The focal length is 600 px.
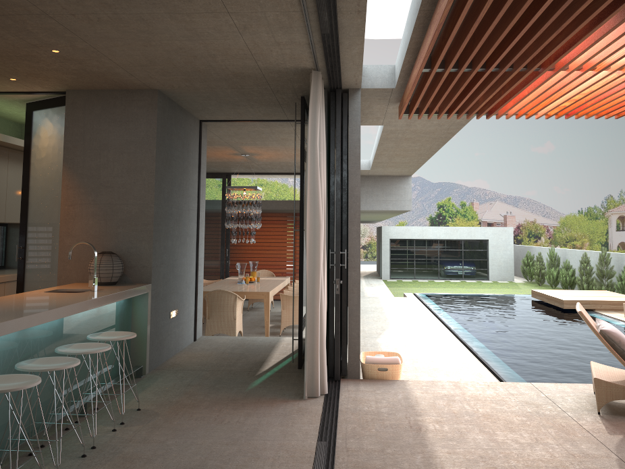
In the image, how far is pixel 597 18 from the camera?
3.62 m

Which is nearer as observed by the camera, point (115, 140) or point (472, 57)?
point (472, 57)

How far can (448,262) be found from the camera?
1233 inches

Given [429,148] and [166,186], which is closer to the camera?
[166,186]

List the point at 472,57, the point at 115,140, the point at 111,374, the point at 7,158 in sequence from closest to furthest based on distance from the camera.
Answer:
the point at 472,57
the point at 111,374
the point at 115,140
the point at 7,158

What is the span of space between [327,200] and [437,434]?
2.51 meters

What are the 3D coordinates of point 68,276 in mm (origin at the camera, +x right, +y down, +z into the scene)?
(-2544, 430, 6330)

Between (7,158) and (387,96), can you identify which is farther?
(7,158)

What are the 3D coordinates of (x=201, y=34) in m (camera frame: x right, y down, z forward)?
(-0.85, -1.53, 4.45)

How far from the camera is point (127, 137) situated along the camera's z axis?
6.29 m

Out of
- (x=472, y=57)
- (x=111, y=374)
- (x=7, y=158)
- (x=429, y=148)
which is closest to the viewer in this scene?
(x=472, y=57)

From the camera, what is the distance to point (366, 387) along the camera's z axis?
582 cm

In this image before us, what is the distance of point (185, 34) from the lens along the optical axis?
4.47 m

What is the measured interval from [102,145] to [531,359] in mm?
6400

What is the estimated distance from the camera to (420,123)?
808cm

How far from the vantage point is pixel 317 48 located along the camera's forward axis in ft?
15.7

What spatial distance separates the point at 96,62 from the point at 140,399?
118 inches

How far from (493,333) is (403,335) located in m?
1.63

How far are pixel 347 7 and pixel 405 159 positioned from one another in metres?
8.51

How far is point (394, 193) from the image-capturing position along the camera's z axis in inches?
619

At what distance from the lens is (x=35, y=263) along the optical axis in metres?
6.84

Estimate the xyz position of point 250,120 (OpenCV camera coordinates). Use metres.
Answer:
(-0.84, -1.54, 7.97)

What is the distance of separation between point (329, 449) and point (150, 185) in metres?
3.39
